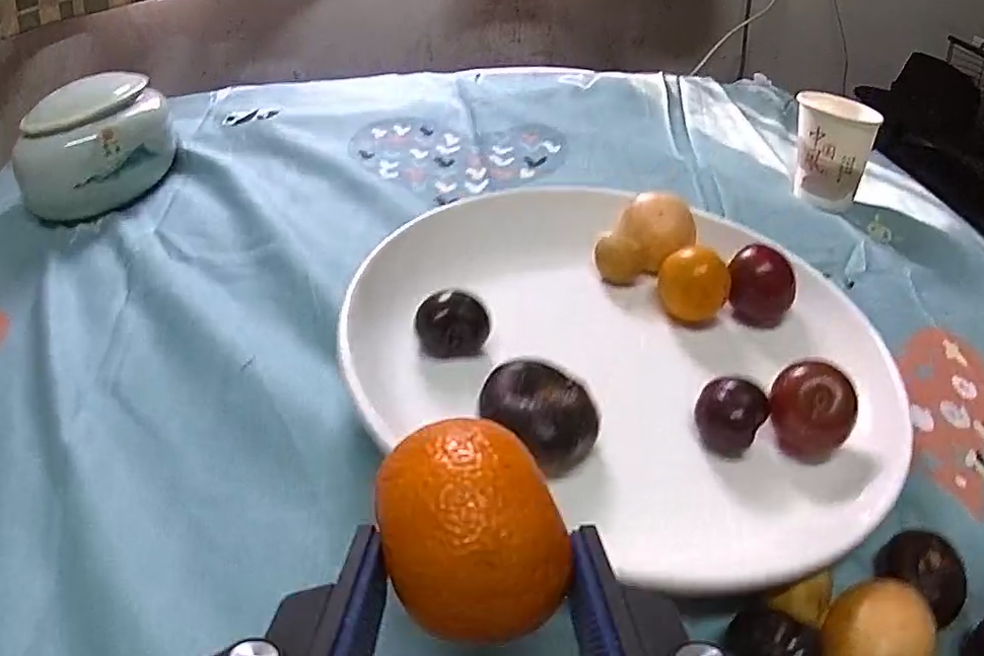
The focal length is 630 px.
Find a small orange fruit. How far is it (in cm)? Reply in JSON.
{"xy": [693, 285], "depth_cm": 28.8}
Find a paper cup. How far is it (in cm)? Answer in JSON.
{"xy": [835, 150], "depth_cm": 39.2}
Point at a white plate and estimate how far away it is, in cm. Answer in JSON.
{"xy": [799, 520], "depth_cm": 21.4}
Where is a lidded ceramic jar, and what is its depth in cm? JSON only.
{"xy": [94, 160], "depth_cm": 36.1}
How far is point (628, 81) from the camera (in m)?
0.573
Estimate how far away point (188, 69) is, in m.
0.916
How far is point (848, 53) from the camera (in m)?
1.034
